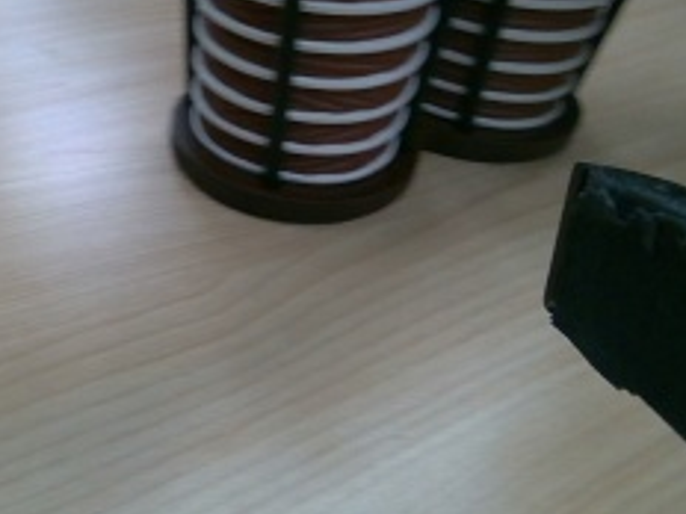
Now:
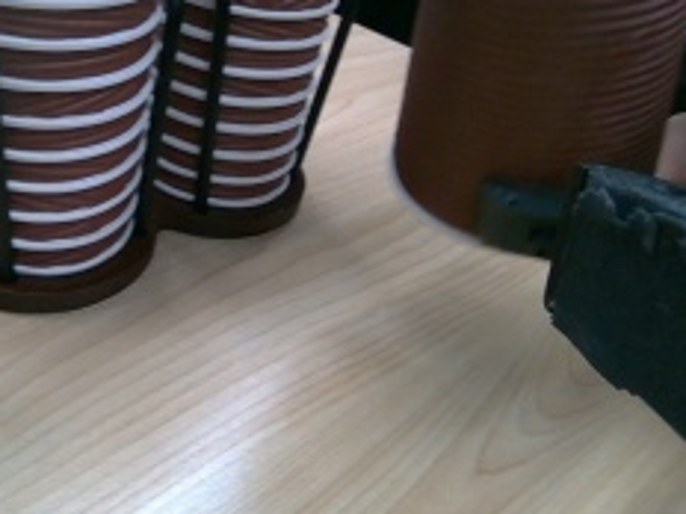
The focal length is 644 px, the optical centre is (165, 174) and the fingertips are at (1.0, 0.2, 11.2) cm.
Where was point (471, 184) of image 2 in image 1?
out of view
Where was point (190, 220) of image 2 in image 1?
[452, 140]
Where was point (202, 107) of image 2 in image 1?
[485, 11]
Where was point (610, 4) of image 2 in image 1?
out of view
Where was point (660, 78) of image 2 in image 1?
out of view
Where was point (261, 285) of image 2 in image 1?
[542, 212]
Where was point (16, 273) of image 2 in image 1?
[280, 179]
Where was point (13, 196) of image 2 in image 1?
[293, 92]
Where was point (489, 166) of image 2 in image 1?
out of view
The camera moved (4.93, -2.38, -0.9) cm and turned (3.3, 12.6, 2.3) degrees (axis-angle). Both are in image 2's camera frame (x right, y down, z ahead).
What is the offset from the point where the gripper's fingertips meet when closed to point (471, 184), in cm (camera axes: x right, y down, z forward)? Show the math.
Same point in image 1: out of view, so can't triangulate
Depth ≈ 20.5 cm
Right of the camera = (x − centre x) × depth ÷ focal length = (471 − 165) × 20.5 ÷ 644 = 9.7 cm
Down from the camera = (y − centre y) × depth ÷ focal length = (184 − 174) × 20.5 ÷ 644 = 0.3 cm
From the fingertips = (right, down, depth) − fingertips = (9.7, 0.3, 20.5) − (1.0, 0.2, 11.2) = (8.7, 0.1, 9.3) cm
Would closing now pinch that exact spot? no
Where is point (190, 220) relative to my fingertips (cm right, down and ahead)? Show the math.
Same point in image 1: (452, 140)
Lens distortion: small
With the camera's turn undone = (452, 140) rotated by (-3.3, -12.6, -2.3) degrees = (294, 170)
Shift in x = 294 − 190 = 104 px
Pixels from centre = 294 − 165 = 129 px
Depth = (focal length × move right − pixels from centre × move ahead) ÷ shift = (644 × 4.93 − 129 × (-0.9)) ÷ 104 = (3174.92 − (-116.1)) ÷ 104 = 3291.02 ÷ 104 = 31.6 cm
Right of the camera = (x − centre x) × depth ÷ focal length = (190 − 165) × 31.6 ÷ 644 = 1.2 cm
Down from the camera = (y − centre y) × depth ÷ focal length = (220 − 174) × 31.6 ÷ 644 = 2.3 cm
From the fingertips = (right, down, depth) − fingertips = (1.2, 2.3, 31.6) − (1.0, 0.2, 11.2) = (0.2, 2.1, 20.4) cm
Would closing now pinch that exact spot? no
